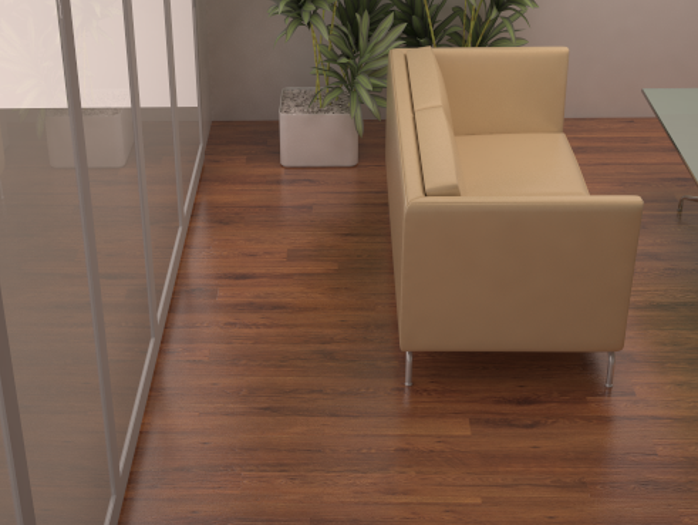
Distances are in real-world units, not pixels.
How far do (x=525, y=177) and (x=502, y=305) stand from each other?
1.10m

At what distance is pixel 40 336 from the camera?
314 cm

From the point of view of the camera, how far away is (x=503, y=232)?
4.68m

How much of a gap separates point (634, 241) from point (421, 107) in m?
1.18

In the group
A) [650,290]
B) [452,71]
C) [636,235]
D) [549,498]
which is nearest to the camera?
[549,498]

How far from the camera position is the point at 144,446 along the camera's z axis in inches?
182

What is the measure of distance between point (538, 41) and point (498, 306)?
2.91m

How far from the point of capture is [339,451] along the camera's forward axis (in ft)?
15.1

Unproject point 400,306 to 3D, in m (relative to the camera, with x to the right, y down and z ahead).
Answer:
(0.19, 0.17, 4.84)

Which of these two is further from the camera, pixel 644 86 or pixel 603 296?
pixel 644 86

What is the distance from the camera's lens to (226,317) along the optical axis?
5.46m

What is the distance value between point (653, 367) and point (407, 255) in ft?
3.85

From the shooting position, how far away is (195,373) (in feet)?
16.6

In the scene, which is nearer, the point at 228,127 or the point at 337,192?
the point at 337,192

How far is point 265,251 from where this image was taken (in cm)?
602

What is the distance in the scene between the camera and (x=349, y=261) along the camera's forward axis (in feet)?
19.5

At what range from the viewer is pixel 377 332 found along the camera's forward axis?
5.36 metres

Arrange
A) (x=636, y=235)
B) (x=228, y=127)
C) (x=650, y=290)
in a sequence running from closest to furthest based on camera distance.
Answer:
(x=636, y=235)
(x=650, y=290)
(x=228, y=127)

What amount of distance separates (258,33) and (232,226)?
5.01 feet

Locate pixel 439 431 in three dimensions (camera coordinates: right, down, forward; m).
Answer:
(0.34, 0.63, 4.73)

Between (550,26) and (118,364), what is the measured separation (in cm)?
394

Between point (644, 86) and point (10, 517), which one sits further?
point (644, 86)

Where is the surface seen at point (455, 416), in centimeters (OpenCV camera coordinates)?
(40, 59, 482)
